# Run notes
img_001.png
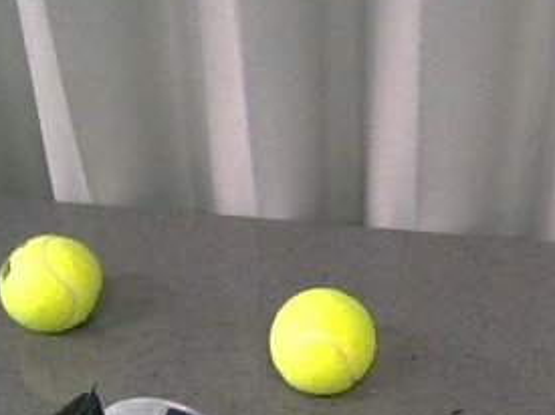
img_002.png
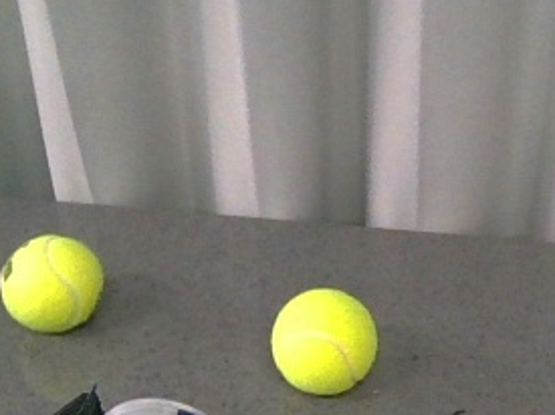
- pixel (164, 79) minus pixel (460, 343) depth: 0.16 m
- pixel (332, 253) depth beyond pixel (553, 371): 0.15 m
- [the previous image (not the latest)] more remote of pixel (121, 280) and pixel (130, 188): pixel (130, 188)
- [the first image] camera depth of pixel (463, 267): 0.65 m
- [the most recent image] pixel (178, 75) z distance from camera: 0.71 m
